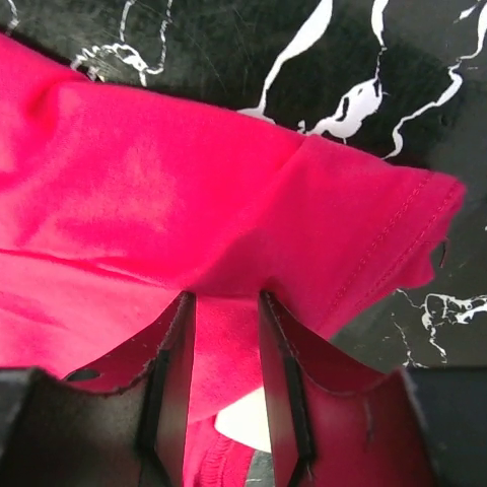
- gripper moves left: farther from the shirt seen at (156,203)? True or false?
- false
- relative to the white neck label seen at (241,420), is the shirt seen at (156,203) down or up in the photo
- up
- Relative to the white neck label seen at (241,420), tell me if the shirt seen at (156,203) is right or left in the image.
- left
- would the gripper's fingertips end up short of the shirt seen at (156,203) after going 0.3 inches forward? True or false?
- true
